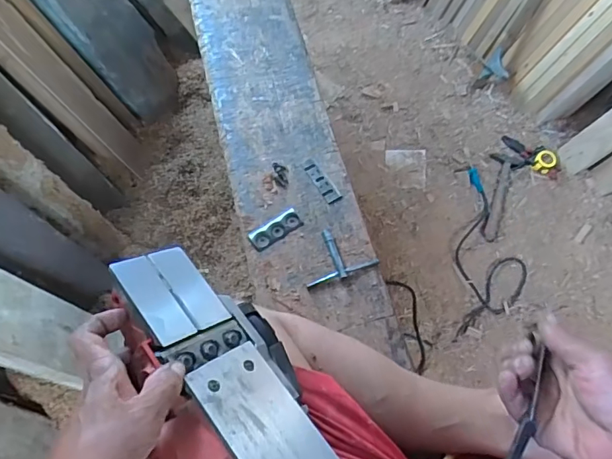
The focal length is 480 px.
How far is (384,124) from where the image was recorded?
1502mm

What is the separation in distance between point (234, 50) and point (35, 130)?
505 millimetres

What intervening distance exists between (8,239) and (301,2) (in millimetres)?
1264

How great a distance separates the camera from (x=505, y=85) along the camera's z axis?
1.507m

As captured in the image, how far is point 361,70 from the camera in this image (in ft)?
5.165

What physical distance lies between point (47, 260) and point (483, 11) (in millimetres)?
1405

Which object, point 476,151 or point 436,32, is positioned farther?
point 436,32

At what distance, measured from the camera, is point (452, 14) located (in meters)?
1.590

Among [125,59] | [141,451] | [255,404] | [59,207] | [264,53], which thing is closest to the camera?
[141,451]

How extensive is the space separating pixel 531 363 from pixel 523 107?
50.64 inches

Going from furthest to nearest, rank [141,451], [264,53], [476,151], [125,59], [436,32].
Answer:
[436,32], [476,151], [125,59], [264,53], [141,451]

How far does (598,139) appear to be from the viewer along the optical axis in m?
1.339

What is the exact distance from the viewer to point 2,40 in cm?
97.2

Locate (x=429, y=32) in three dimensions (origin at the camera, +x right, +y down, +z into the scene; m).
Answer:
(0.415, -0.663, 1.625)

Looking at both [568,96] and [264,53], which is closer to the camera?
[264,53]

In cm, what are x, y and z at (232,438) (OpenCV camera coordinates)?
(-5.6, 15.8, 36.7)

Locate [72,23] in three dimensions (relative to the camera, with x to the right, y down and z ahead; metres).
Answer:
(-0.538, -0.475, 1.116)

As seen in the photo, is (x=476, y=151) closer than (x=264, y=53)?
No

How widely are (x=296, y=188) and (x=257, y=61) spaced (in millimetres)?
266

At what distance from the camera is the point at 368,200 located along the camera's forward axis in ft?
4.677

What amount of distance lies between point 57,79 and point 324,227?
2.541 feet

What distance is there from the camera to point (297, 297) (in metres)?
0.658

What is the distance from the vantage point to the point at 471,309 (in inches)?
49.82
